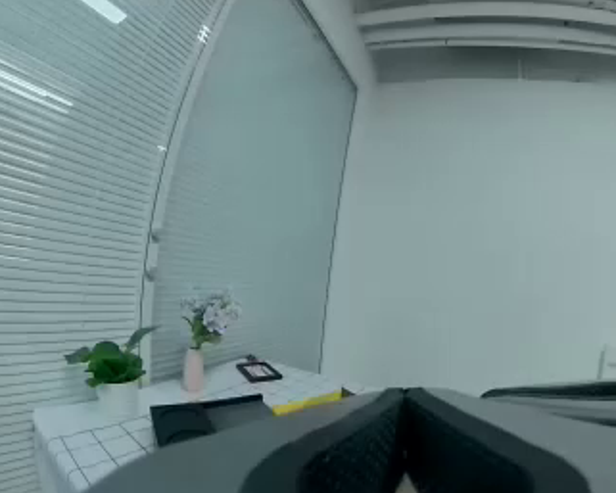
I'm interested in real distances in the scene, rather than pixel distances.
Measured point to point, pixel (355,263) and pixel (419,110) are 1.16 m apart.
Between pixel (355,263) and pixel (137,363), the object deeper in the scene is pixel (355,263).
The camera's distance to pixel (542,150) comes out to 1.39 m.
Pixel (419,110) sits 1.81 m from the camera.
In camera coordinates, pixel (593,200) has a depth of 1.19 m.
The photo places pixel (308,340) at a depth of 1.62 m.
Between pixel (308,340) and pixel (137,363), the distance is 1.07 m.
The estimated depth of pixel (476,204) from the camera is 1.52 m.
